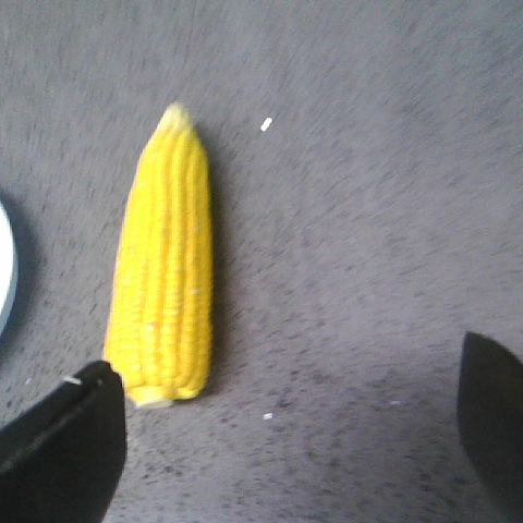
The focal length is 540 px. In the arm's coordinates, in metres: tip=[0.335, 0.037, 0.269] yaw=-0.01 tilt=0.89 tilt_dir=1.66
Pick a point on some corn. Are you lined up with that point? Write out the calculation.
Corn: pixel (158, 337)
Spot straight below the gripper: (341, 483)
Error right in the picture: about -0.078 m
Error up in the picture: about 0.059 m
Picture right, in the arm's axes = (cos(yaw), sin(yaw)) = (cos(-0.01), sin(-0.01)) = (1.000, -0.010)
Picture up, in the arm's axes = (-sin(yaw), cos(yaw)) = (0.010, 1.000)
Move = error right * picture right + error up * picture up = -0.078 * (1.000, -0.010) + 0.059 * (0.010, 1.000) = (-0.077, 0.060) m
Goal = tip + move = (0.335, 0.037) + (-0.077, 0.060) = (0.258, 0.097) m
Length of the move = sqrt((-0.077)^2 + 0.060^2) = 0.098 m
Lined up (within 0.02 m)? 0.098 >= 0.02, so no
